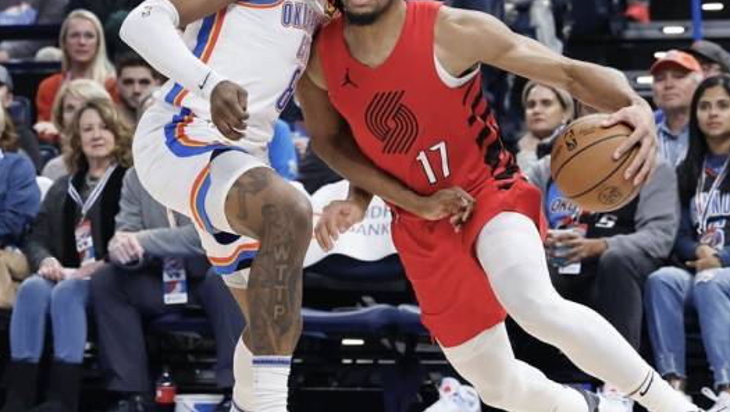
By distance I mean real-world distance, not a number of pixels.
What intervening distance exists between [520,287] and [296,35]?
1.11 metres

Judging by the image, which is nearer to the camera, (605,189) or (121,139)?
(605,189)

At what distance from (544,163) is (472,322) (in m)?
5.33

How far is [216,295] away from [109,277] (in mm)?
498

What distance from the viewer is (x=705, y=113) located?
47.3 feet

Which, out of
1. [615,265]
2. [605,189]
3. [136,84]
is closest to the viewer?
[605,189]

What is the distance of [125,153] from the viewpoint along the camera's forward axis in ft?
50.5

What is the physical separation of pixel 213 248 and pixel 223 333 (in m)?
4.74

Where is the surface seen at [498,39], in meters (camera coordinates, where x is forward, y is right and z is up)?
(9.17, 0.37, 0.46)

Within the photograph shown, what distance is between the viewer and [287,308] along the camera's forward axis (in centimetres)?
885

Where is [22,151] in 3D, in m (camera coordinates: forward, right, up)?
(16.81, -1.73, 0.28)

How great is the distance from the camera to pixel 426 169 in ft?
31.2

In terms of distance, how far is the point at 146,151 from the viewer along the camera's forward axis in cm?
963

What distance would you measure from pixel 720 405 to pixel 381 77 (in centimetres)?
429

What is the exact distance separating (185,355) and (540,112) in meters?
2.15

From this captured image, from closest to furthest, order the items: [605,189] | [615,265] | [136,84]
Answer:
1. [605,189]
2. [615,265]
3. [136,84]

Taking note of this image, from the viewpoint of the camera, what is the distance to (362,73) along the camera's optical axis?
941 centimetres

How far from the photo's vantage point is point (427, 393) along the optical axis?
49.3ft

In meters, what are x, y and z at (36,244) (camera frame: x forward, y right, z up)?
(15.51, -1.53, -0.18)

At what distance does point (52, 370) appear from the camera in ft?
48.2

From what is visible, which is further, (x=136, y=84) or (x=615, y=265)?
(x=136, y=84)

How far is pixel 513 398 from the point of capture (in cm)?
964
